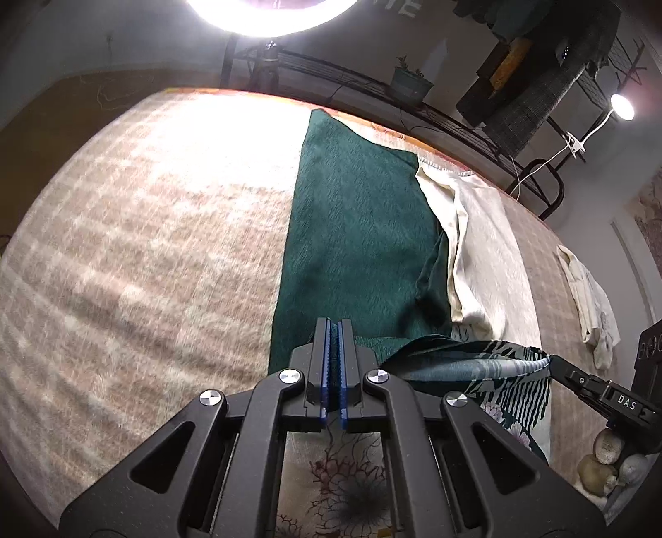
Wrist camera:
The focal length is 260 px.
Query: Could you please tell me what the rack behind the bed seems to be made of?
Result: Black metal
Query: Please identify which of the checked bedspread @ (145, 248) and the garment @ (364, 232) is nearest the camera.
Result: The checked bedspread is nearer.
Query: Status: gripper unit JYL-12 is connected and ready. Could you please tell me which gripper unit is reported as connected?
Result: JYL-12
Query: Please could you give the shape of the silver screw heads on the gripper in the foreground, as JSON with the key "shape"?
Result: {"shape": "round"}
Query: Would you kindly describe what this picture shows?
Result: A wide-angle view from above a black gripper shows a bed with a checked cover and several cloths laid on it, with bright lights, a dark rack and hanging clothes in the background.
